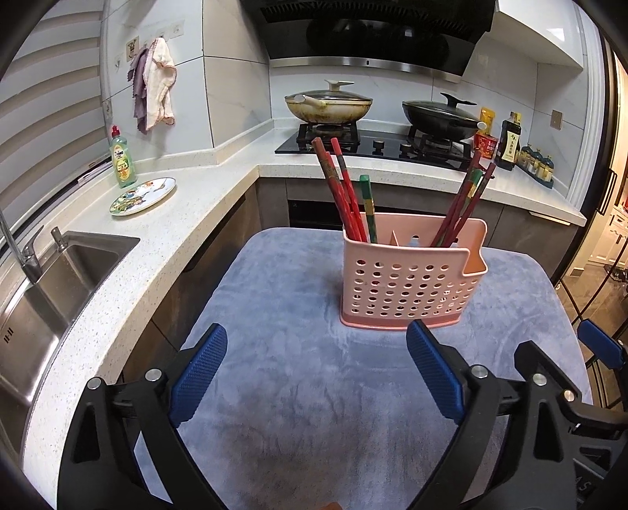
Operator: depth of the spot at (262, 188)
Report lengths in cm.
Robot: 70.7 cm.
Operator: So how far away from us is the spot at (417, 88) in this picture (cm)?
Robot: 86.9 cm.
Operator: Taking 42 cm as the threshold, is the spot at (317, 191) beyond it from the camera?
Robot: Yes.
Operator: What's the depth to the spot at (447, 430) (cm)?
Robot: 19.2 cm.
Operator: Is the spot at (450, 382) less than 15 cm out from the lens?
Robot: Yes.
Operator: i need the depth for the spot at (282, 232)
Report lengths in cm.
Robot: 50.2 cm.
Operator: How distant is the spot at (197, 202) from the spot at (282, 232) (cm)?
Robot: 20.4 cm.
